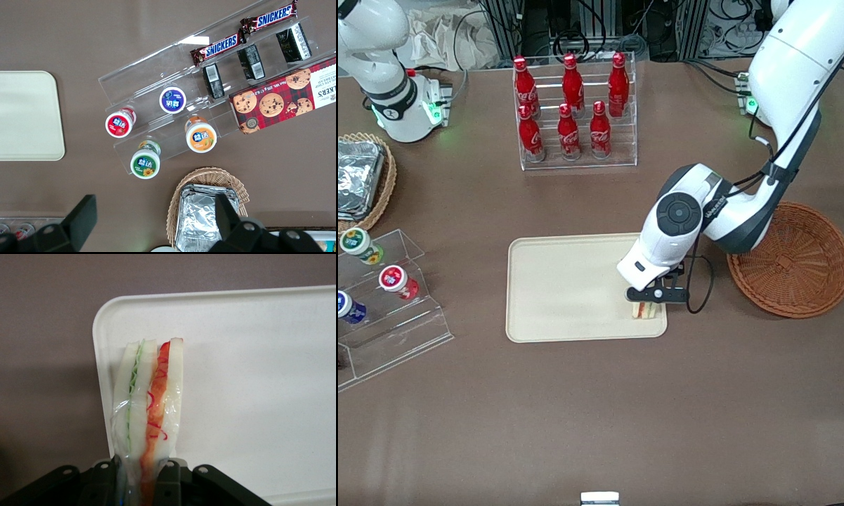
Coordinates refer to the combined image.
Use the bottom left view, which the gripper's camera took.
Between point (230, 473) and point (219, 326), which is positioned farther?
point (230, 473)

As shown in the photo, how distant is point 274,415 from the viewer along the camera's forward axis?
23.8 centimetres

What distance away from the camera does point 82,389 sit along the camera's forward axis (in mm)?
217

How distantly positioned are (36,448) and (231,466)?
8.94 inches

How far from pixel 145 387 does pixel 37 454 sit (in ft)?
0.592

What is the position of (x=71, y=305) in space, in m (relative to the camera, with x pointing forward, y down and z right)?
(0.200, -0.077, -0.097)

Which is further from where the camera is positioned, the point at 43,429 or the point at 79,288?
the point at 43,429

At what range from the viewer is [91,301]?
201mm

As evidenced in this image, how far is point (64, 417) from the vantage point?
222 mm

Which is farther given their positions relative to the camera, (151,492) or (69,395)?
(69,395)

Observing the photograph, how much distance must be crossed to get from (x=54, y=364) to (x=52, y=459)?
0.110 meters

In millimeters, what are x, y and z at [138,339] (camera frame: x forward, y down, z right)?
(209, -45, -32)

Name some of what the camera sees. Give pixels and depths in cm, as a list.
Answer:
- sandwich (149, 406): 12.8 cm

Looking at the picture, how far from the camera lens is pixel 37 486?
92 millimetres

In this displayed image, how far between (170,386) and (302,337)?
0.177 meters

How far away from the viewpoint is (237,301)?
21.0 cm

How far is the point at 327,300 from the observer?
0.217 m

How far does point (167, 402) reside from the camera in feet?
0.430
